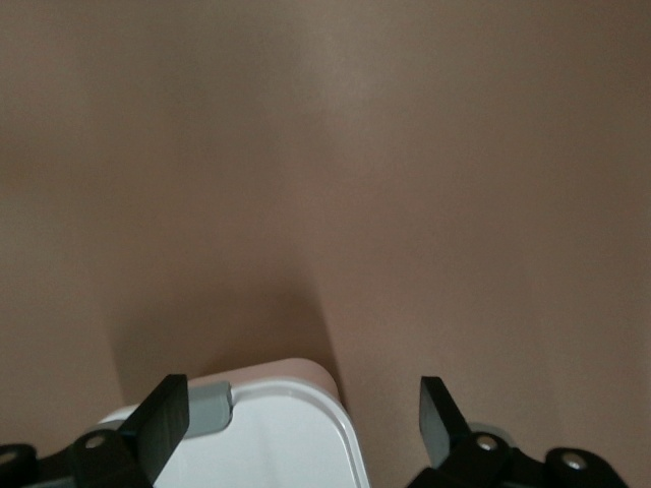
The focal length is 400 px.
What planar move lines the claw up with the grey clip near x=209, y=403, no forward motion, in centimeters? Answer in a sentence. The horizontal and vertical correction to target the grey clip near x=209, y=403 is 7.9 centimeters to the left and 6.4 centimeters down.
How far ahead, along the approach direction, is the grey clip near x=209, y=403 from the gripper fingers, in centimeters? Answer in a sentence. Measured along the approach axis, the fingertips are short of the grey clip near x=209, y=403 by 12.2 centimeters.
